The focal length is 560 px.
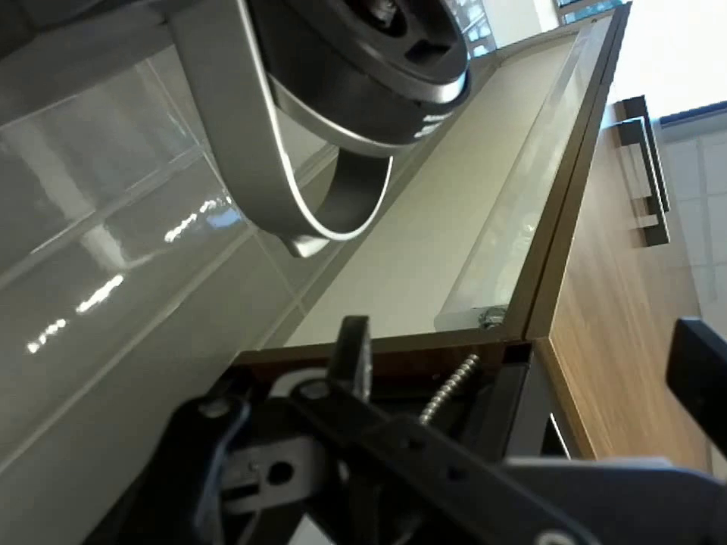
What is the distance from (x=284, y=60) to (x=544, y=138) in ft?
2.22

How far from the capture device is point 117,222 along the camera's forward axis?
1.798ft

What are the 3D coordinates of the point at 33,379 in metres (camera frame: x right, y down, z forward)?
(-0.261, 0.086, 0.468)

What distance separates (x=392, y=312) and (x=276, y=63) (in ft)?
1.33

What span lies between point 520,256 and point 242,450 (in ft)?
1.55

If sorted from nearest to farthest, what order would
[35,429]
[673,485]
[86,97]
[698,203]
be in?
[673,485] < [35,429] < [86,97] < [698,203]

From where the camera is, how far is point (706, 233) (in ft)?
8.15

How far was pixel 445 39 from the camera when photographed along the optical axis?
0.25 meters

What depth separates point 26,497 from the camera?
1.482 feet

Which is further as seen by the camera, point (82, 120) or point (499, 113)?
point (499, 113)

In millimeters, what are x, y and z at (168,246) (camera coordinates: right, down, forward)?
(-199, -27, 592)

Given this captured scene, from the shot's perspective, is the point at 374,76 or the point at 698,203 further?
the point at 698,203

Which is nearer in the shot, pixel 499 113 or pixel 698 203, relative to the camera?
pixel 499 113

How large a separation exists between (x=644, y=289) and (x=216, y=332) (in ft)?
2.09

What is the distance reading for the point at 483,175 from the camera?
32.67 inches

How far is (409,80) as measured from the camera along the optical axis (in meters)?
0.22

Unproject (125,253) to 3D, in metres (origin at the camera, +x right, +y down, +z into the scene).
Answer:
(-0.225, -0.018, 0.550)

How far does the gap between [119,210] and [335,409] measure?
1.654 feet

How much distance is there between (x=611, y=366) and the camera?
56.4 cm

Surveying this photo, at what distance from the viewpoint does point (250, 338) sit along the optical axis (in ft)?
2.17

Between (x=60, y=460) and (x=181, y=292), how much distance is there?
0.19m

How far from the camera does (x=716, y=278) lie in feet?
7.26

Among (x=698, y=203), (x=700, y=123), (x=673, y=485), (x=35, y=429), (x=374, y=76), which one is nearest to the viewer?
(x=673, y=485)
